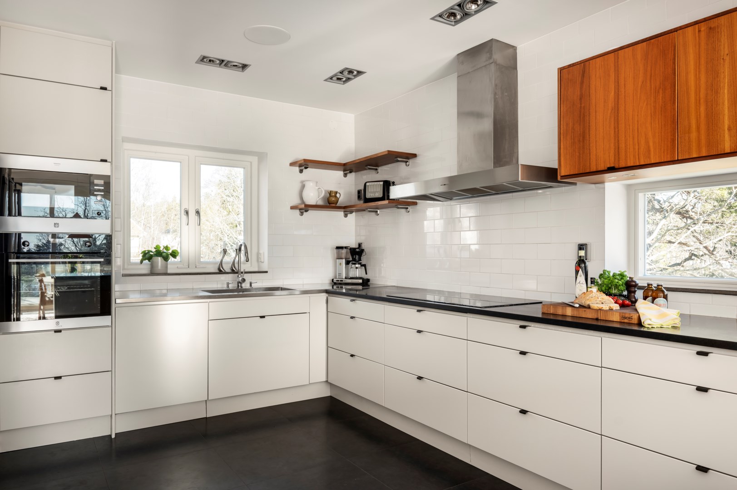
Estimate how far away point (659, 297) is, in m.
2.304
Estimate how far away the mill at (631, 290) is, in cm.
240.4
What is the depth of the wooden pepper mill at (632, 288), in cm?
240.4
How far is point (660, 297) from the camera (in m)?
2.304
